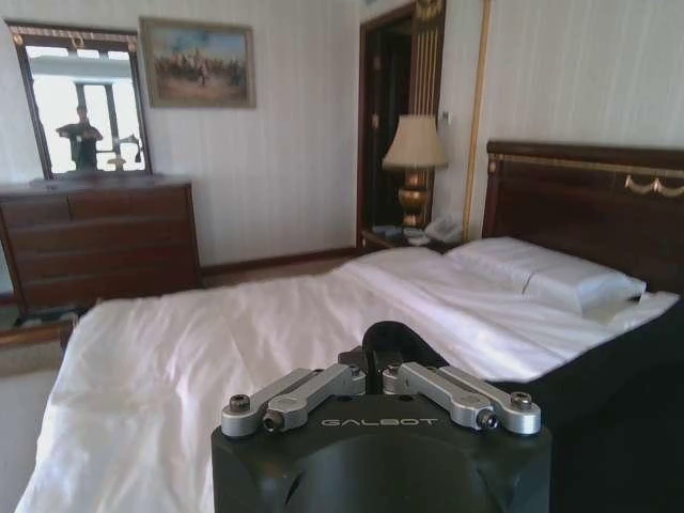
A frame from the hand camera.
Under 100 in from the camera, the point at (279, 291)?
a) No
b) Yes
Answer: b) Yes
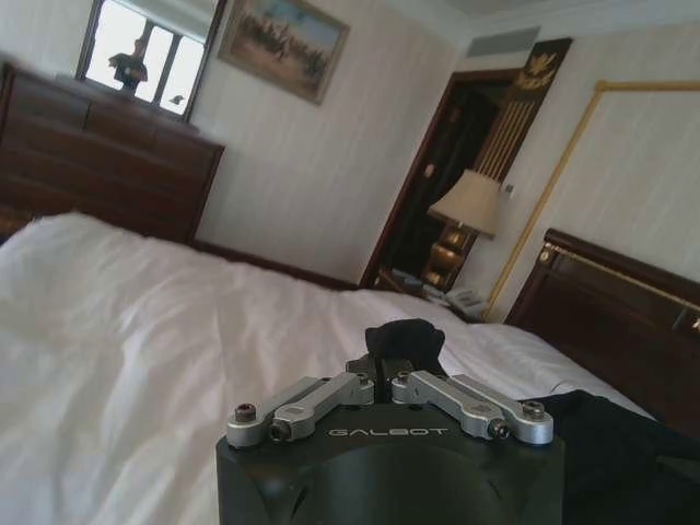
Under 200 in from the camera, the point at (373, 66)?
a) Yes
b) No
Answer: a) Yes
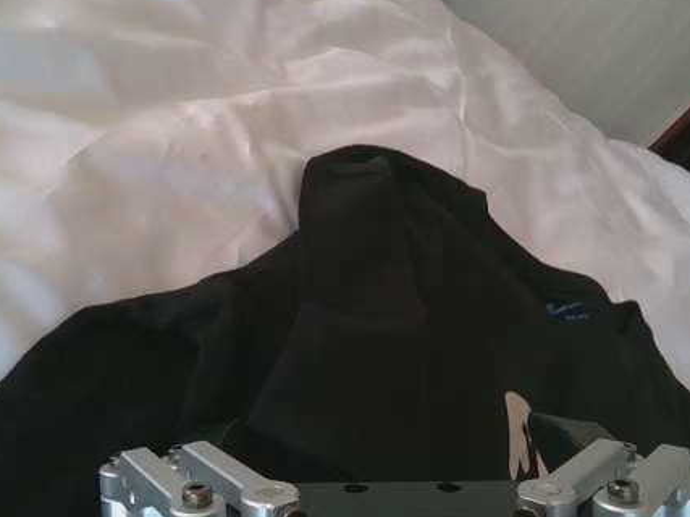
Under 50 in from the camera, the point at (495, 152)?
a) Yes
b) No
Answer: a) Yes
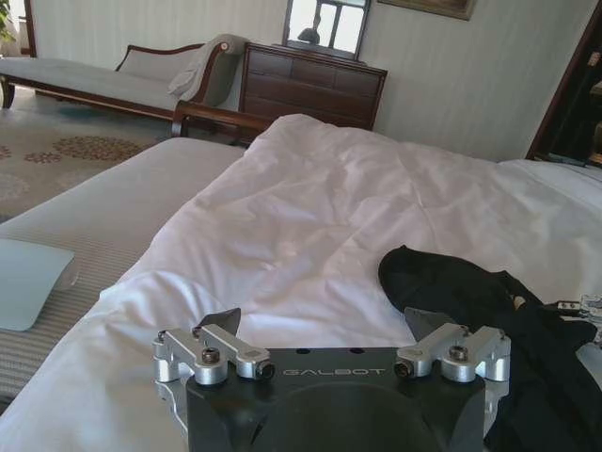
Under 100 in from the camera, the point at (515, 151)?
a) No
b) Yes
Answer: a) No
